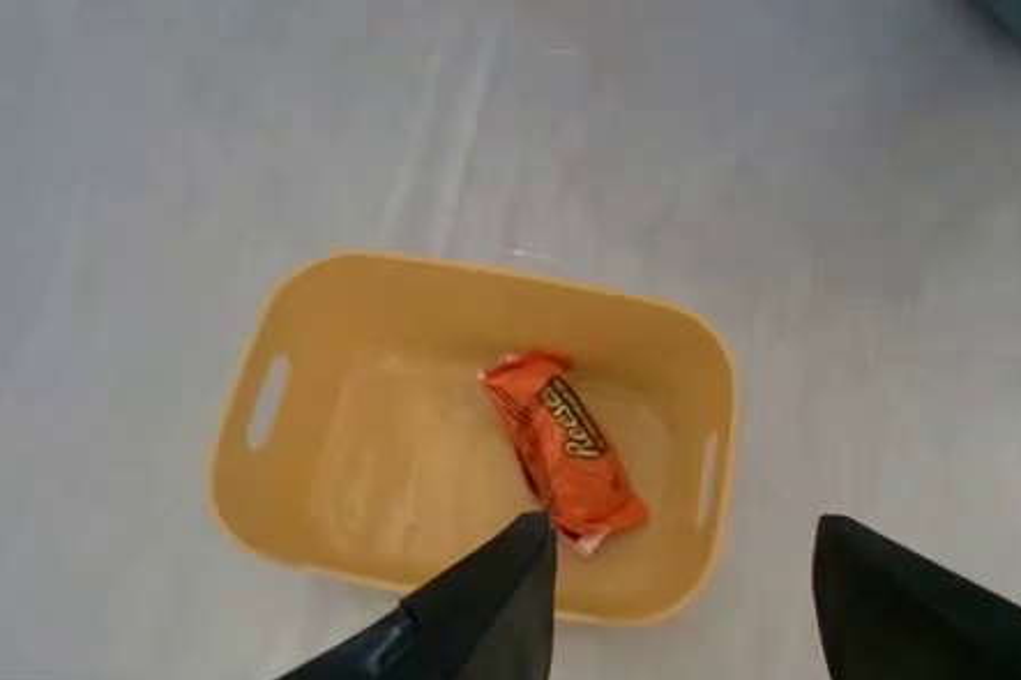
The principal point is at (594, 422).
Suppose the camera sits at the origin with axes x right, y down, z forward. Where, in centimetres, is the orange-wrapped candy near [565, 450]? (-1.0, 0.9, 26.2)
